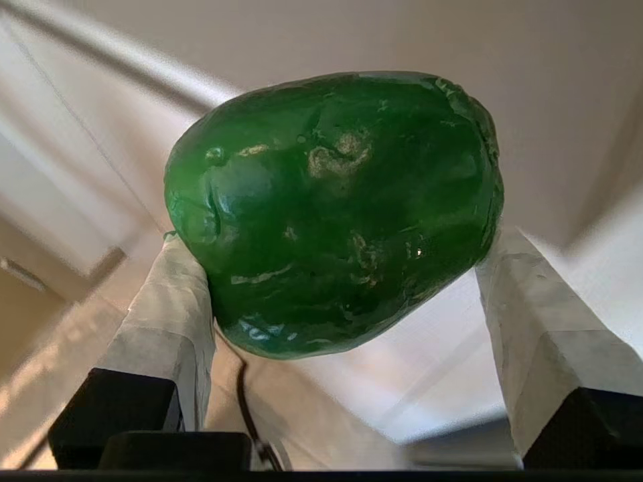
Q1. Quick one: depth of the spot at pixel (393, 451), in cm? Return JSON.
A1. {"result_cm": 115.9}

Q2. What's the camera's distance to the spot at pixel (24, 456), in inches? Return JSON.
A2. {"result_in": 45.5}

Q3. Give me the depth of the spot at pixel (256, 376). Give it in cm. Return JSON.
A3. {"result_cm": 125.9}

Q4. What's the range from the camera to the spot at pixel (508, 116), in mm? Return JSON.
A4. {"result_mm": 232}

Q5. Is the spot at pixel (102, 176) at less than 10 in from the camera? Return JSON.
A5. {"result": false}

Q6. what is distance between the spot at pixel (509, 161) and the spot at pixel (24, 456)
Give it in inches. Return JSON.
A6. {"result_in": 57.2}

